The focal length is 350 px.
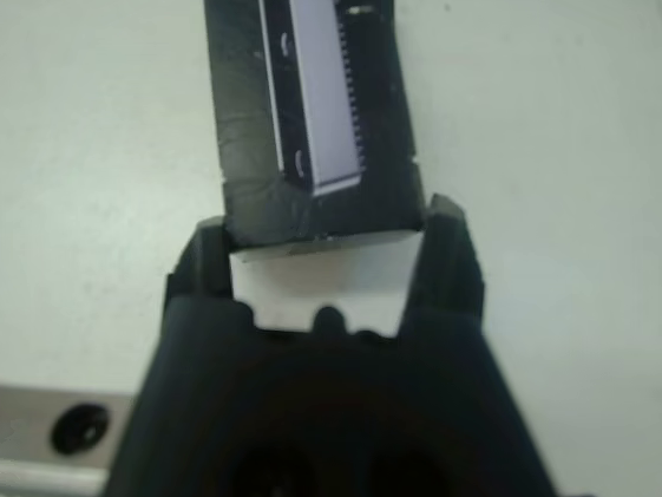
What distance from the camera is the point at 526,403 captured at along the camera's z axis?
14.4 cm

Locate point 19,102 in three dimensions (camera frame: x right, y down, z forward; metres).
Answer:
(-0.140, -0.066, 0.143)

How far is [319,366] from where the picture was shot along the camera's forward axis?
48 millimetres

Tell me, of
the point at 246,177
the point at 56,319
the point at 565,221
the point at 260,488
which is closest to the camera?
the point at 260,488

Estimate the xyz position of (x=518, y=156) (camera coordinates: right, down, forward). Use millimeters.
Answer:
(85, -42, 166)

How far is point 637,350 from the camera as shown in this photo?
15.3 centimetres

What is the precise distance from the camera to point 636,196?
0.168 metres

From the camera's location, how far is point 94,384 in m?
0.124

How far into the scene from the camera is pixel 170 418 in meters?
0.041

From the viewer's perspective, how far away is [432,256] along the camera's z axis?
0.084m

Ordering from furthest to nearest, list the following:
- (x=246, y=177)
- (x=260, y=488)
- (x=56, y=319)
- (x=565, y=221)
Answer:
(x=565, y=221)
(x=56, y=319)
(x=246, y=177)
(x=260, y=488)

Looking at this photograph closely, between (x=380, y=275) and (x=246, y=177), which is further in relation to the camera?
(x=380, y=275)

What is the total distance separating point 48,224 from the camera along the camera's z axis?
0.135 metres

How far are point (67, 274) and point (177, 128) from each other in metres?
0.077

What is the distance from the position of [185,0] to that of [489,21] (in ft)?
0.495

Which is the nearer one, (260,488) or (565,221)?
(260,488)

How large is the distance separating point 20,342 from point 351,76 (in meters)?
0.154

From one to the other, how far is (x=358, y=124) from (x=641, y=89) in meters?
0.170

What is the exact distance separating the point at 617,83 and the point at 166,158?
22.0cm

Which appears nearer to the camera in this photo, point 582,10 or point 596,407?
point 596,407

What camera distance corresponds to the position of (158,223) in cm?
14.0

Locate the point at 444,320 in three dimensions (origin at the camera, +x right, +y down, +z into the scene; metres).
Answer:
(0.018, 0.012, 0.058)

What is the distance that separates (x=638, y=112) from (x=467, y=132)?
0.289ft
